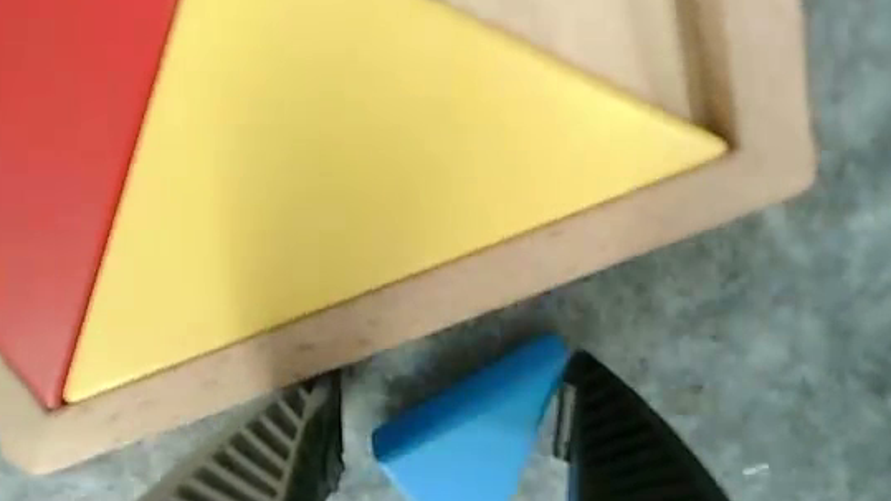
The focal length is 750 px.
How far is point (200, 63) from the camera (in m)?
0.09
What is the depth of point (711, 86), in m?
0.10
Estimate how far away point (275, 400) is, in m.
0.11
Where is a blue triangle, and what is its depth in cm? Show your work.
Position in the image: (473, 450)
Edges: (406, 412), (526, 458)
Size in pixels = sqrt((526 - 406)**2 + (458 - 412)**2) = 129 px
Physical size ~ 2.1 cm
Depth = focal length * physical size / size in pixels = 750 * 2.1 / 129 = 12.2 cm
